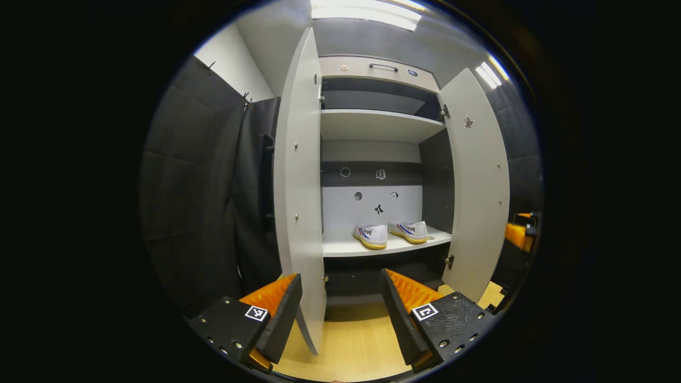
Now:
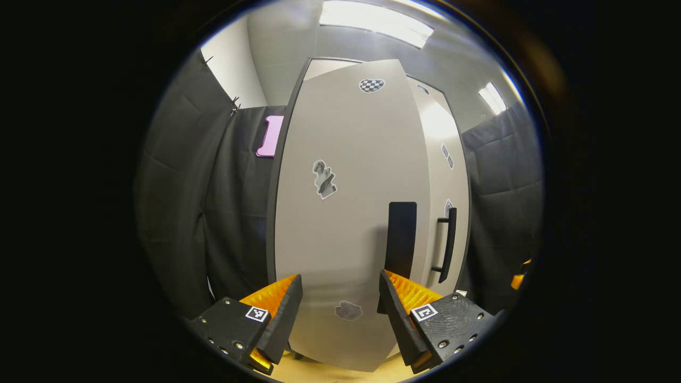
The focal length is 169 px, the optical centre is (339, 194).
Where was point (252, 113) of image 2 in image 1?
[266, 104]
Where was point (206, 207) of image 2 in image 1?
[233, 192]
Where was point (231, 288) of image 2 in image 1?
[261, 267]
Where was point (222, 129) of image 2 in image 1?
[239, 122]
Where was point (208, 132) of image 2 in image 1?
[226, 126]
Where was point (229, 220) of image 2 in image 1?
[256, 201]
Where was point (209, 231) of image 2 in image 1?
[237, 214]
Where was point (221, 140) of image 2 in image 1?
[239, 132]
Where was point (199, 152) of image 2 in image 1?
[221, 144]
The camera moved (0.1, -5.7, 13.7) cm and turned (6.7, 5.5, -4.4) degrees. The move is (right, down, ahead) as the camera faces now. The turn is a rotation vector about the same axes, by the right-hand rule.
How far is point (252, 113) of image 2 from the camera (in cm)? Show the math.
Same point in image 1: (266, 104)
Lens distortion: too large to triangulate
Depth ≈ 109.7 cm
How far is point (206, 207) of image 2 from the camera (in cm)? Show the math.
Same point in image 1: (233, 192)
Lens distortion: too large to triangulate
Depth ≈ 96.6 cm
